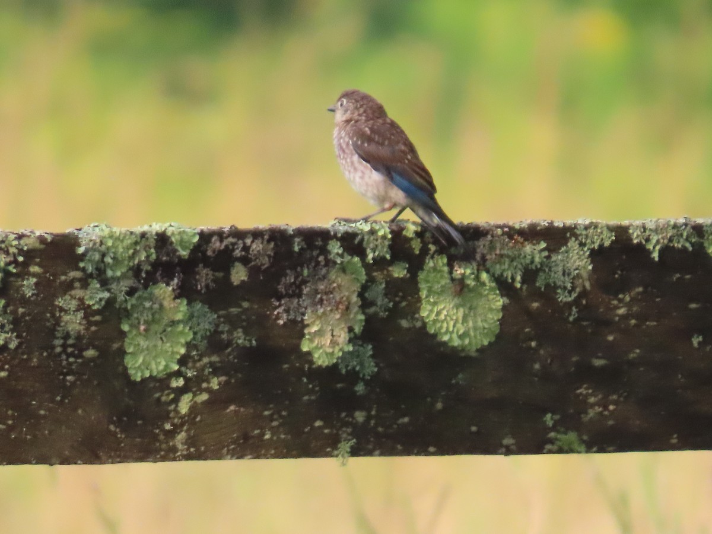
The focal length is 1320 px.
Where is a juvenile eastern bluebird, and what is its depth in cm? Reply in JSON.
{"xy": [385, 163], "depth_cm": 99.5}
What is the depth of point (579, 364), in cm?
70.5
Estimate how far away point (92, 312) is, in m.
0.668
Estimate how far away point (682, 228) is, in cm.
70.3
